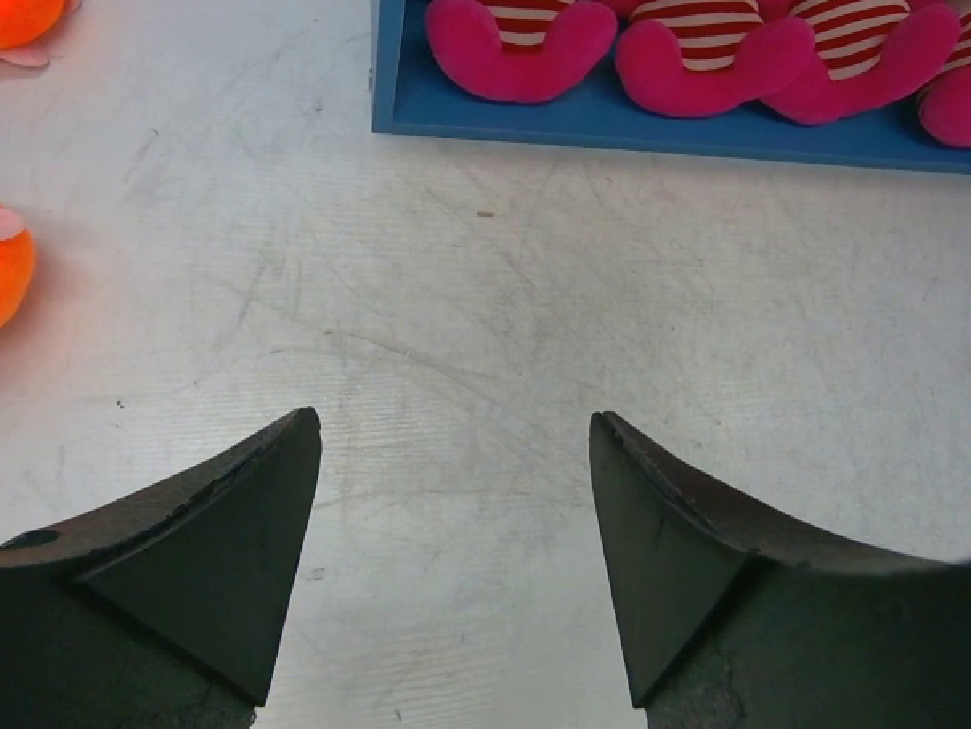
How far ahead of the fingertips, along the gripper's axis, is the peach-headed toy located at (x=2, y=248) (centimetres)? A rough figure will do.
14 centimetres
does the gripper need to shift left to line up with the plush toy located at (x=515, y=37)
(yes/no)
no
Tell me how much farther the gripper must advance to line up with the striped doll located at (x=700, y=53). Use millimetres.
298 millimetres
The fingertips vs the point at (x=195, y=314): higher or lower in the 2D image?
lower
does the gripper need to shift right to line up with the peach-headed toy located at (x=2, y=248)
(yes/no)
no
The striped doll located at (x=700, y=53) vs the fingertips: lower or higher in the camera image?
higher
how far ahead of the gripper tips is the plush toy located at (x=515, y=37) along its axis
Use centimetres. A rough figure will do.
28 centimetres
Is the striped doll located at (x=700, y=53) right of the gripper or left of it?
right
